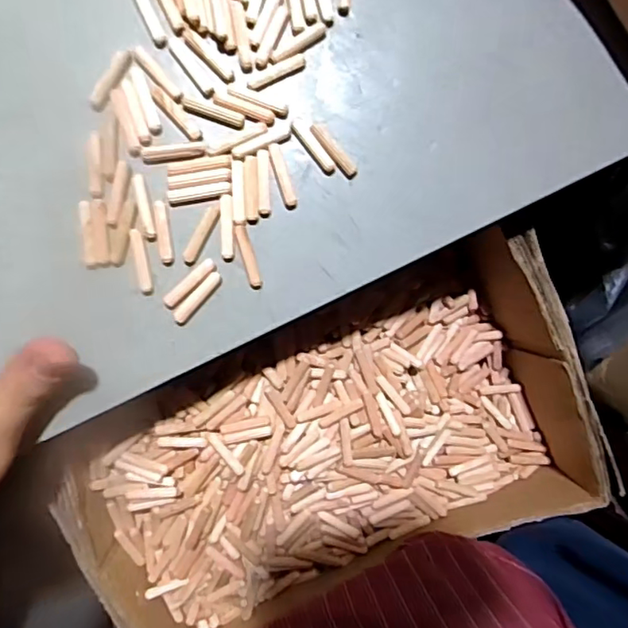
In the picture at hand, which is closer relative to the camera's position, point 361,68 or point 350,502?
point 361,68

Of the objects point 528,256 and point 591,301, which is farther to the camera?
point 591,301

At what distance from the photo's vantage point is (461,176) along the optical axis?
0.283 metres

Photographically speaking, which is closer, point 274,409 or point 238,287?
point 238,287

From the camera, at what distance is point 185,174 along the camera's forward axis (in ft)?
0.873

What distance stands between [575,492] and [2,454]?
1.043 feet

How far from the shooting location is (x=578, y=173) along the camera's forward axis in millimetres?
288

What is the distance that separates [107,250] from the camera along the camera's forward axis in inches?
10.40

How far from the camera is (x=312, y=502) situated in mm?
350

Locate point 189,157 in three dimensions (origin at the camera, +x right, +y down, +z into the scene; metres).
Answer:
(-0.058, -0.073, 0.266)

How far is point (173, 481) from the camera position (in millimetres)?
340

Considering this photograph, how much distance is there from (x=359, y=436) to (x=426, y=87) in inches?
7.90

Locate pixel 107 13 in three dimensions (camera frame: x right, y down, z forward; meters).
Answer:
(-0.099, -0.144, 0.270)

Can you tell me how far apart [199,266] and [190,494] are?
151 millimetres

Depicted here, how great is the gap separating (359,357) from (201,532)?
14.3 cm

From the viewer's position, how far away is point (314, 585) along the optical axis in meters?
0.363

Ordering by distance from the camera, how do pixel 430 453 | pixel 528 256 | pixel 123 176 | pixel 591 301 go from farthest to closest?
pixel 591 301
pixel 430 453
pixel 528 256
pixel 123 176

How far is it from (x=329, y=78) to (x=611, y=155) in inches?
5.78

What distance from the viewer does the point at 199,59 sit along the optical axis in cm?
26.5

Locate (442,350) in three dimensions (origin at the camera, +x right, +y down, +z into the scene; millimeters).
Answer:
(87, 25, 382)

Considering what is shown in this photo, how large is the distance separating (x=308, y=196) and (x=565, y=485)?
24.8cm

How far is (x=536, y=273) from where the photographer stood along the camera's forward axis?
0.320 m

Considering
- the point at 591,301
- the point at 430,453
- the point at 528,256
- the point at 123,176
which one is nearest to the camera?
the point at 123,176
